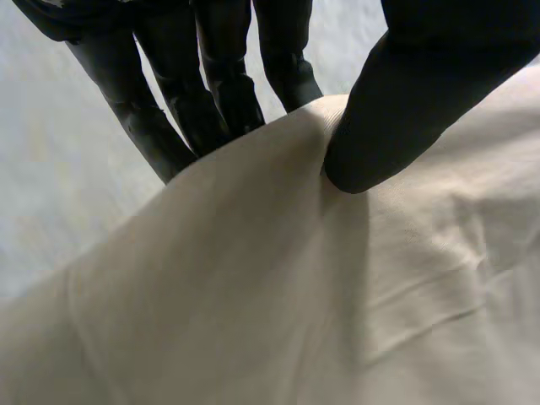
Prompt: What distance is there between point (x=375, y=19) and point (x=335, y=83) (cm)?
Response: 24.9

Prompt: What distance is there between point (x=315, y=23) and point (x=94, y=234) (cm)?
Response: 73.2

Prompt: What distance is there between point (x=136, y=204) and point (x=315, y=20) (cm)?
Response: 65.0

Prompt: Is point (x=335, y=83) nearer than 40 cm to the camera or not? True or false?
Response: false

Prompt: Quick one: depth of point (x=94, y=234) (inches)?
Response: 23.1

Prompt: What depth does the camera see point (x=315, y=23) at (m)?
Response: 0.856

